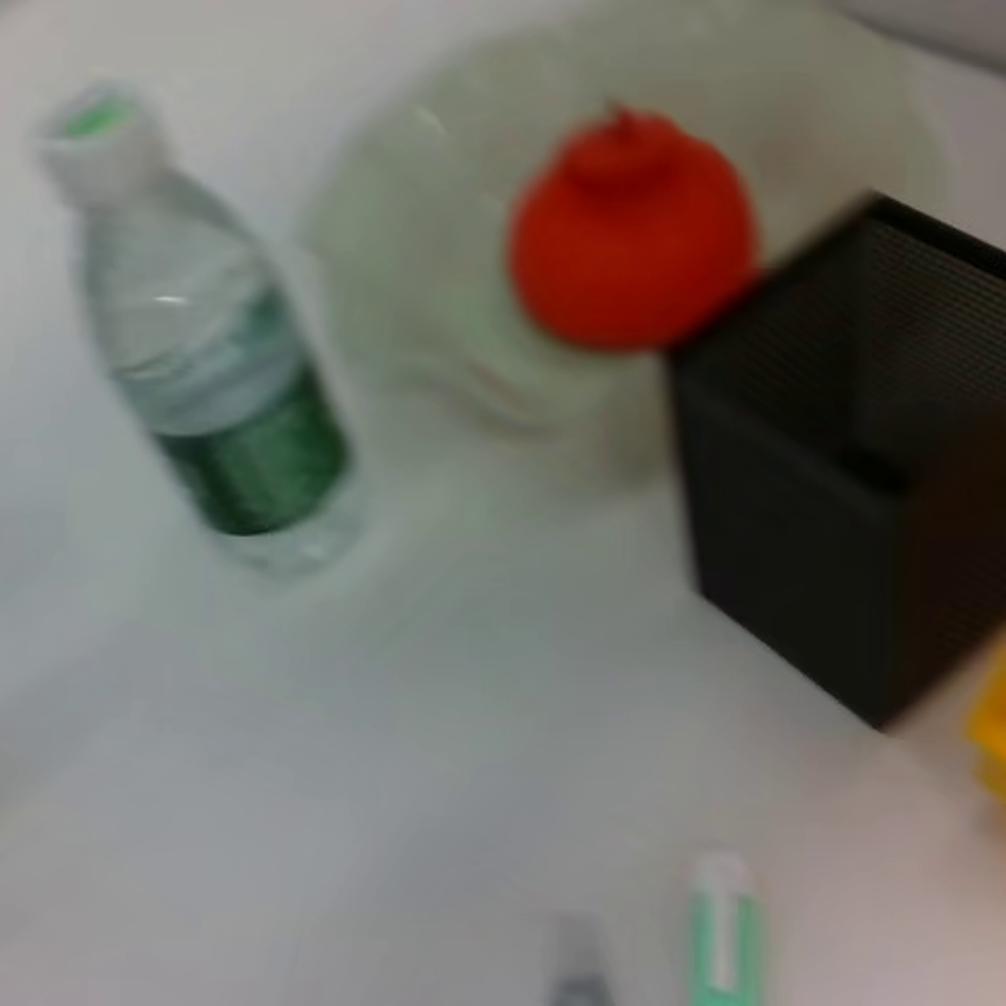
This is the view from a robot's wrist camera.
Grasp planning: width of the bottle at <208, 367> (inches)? Around 2.2 inches.
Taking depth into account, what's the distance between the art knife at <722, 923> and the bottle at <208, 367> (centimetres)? Around 20.6 centimetres.
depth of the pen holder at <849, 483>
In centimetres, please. Around 27.9 centimetres.
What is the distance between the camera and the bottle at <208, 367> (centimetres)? Around 36.9 centimetres.
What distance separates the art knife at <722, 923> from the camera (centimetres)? Around 33.4 centimetres.
